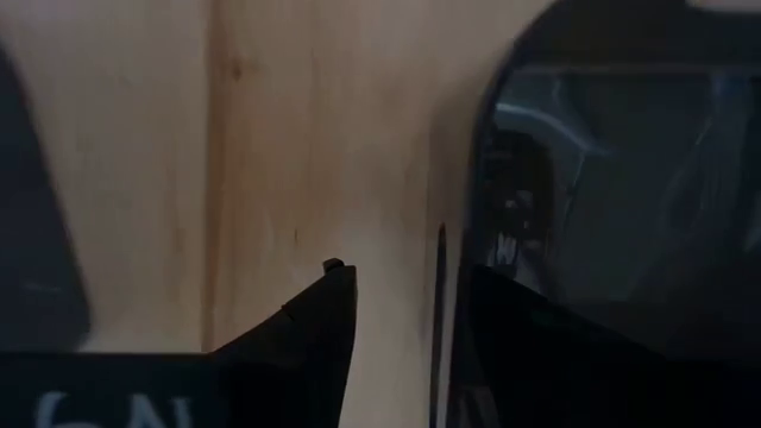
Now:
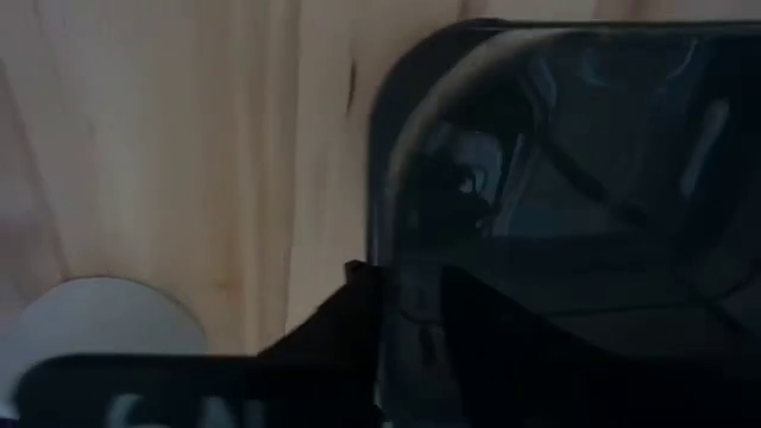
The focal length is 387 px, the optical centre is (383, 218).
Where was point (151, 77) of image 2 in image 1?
out of view
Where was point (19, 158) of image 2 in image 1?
out of view
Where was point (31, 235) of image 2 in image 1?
out of view
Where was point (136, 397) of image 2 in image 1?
on the gripper
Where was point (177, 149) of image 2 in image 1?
out of view
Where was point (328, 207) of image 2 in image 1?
out of view
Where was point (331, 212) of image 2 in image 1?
out of view
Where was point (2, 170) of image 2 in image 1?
out of view
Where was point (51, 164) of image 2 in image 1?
out of view
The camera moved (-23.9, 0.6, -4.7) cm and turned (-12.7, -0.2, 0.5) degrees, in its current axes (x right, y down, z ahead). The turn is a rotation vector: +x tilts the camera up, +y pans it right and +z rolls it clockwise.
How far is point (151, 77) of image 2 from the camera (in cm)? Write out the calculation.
Match in image 1: out of view, so can't triangulate
Estimated depth ~ 15.9 cm
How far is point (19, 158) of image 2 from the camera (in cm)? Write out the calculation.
Match in image 1: out of view, so can't triangulate
Estimated depth ~ 17.2 cm
